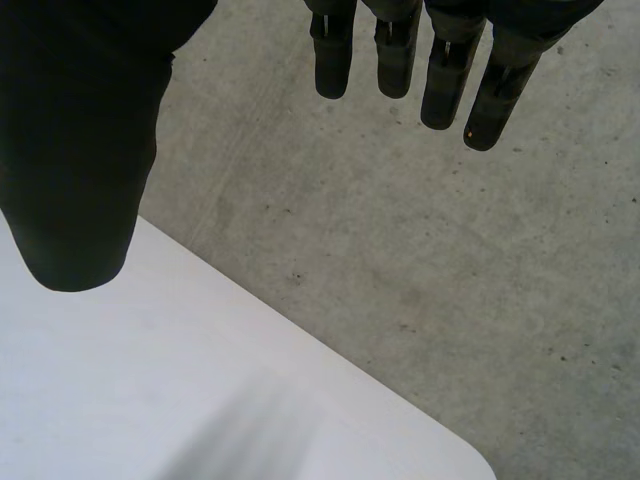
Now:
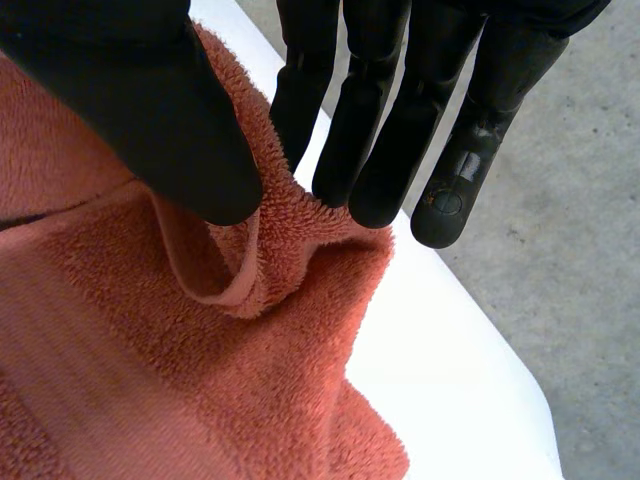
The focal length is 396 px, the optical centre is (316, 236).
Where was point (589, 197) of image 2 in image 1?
[445, 282]
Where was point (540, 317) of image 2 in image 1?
[454, 390]
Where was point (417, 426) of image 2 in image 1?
out of view
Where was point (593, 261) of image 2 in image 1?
[471, 330]
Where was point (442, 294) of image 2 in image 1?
[361, 403]
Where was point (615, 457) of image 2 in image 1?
out of view
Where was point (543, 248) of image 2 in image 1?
[431, 332]
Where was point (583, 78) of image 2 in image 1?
[403, 200]
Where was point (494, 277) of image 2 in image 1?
[405, 368]
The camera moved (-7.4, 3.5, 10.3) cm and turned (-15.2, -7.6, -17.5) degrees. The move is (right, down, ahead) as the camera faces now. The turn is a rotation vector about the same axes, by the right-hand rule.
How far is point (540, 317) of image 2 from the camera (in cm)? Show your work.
Match in image 1: (454, 390)
Lens distortion: small
With the camera's turn undone = (454, 390) rotated by (15.2, 7.6, 17.5) degrees = (465, 324)
Parallax in x = 465 − 540 = -75 px
Pixels from centre = 465 − 316 = 149 px
Depth = (focal length × move right − pixels from centre × move ahead) / parallax = (396 × (-7.4) − 149 × 10.3) / (-75) = (-2930.4 − 1534.7) / (-75) = -4465.1 / (-75) = 59.5 cm
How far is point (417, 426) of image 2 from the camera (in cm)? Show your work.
Match in image 1: out of view, so can't triangulate
Depth ≈ 30.1 cm
